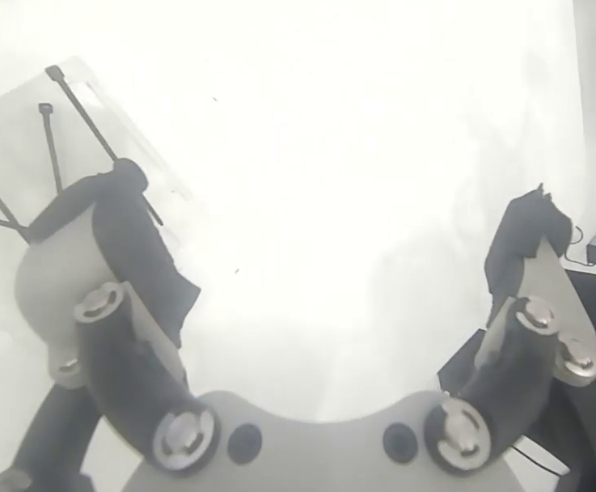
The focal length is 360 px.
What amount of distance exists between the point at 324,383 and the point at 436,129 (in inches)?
9.32

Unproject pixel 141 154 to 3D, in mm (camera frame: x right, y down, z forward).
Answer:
(-87, -54, 207)

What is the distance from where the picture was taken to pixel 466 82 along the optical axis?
298mm

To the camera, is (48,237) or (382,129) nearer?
(48,237)

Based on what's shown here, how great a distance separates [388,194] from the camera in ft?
0.965

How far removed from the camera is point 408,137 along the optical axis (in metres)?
0.287

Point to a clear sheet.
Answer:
(148, 152)

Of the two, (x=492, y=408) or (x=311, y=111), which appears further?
(x=311, y=111)

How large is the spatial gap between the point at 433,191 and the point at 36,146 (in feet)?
0.939

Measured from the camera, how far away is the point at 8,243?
196 mm

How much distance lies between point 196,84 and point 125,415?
0.185 meters

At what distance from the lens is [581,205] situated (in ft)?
1.466

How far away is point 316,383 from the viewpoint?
1.029 feet

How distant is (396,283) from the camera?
0.327 m

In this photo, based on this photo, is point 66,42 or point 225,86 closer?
point 66,42

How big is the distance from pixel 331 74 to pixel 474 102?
16.1 cm

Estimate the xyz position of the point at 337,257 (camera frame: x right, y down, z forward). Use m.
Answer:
(0.033, 0.006, 0.289)

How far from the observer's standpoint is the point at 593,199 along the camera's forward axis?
6.090 feet
